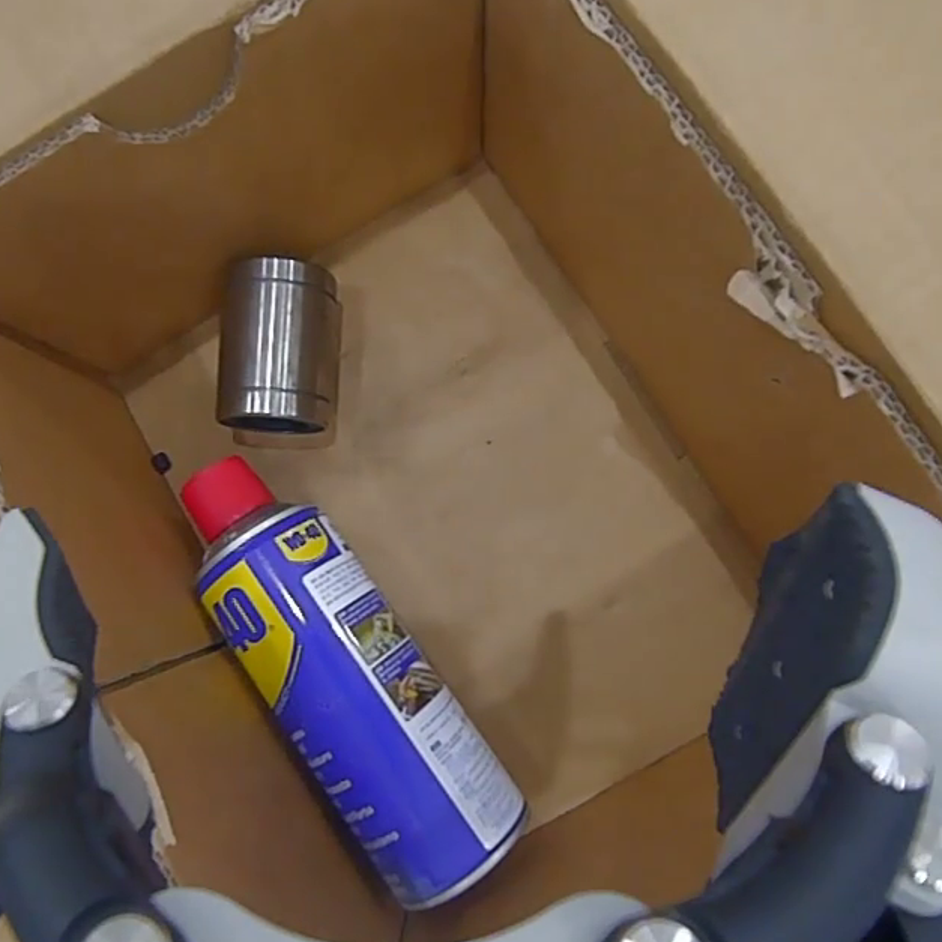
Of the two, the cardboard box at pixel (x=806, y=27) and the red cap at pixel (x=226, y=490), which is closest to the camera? cardboard box
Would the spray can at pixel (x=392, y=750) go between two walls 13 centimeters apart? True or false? true
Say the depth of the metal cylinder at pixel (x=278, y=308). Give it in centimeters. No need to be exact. 31
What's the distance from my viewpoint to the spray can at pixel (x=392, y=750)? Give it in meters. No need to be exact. 0.27
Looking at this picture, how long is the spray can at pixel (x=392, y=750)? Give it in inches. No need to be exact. 8
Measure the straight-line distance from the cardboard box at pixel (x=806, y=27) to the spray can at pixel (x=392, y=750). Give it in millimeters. 264
